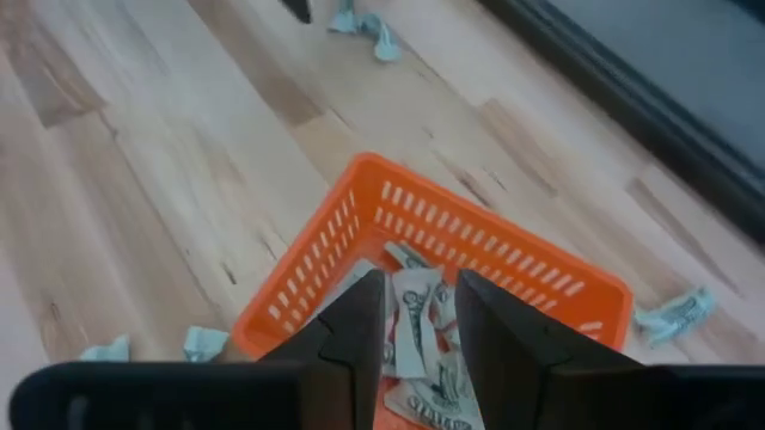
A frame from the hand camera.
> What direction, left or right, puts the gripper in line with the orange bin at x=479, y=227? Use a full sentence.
To line up with the orange bin at x=479, y=227, the gripper must shift right.
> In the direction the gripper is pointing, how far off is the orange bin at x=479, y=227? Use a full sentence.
Projected onto the approach axis, the distance from the fingertips to the orange bin at x=479, y=227 comes to 91 millimeters.
